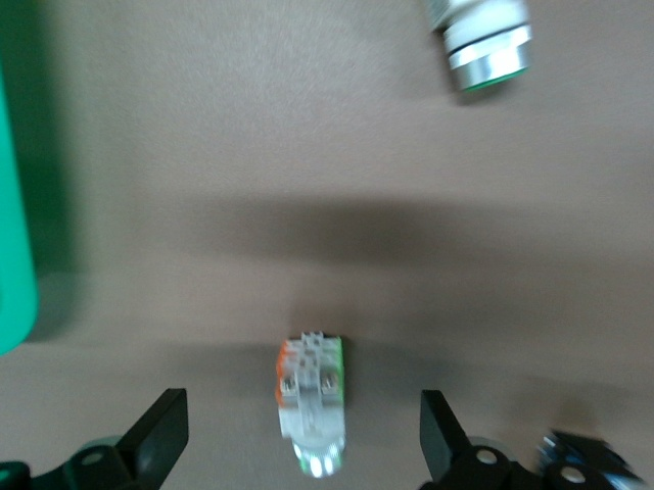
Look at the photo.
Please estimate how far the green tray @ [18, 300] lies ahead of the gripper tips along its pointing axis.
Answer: 0.8 centimeters
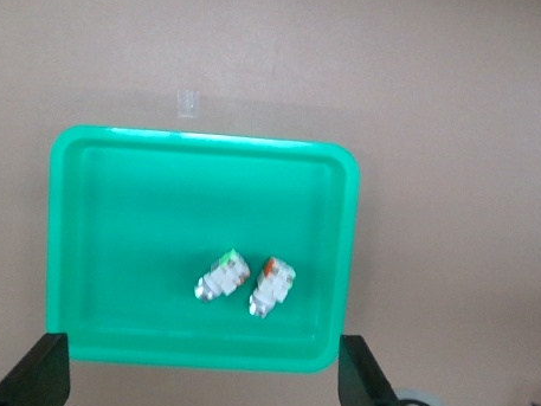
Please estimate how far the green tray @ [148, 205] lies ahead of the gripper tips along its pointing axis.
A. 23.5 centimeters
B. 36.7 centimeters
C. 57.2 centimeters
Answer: B.
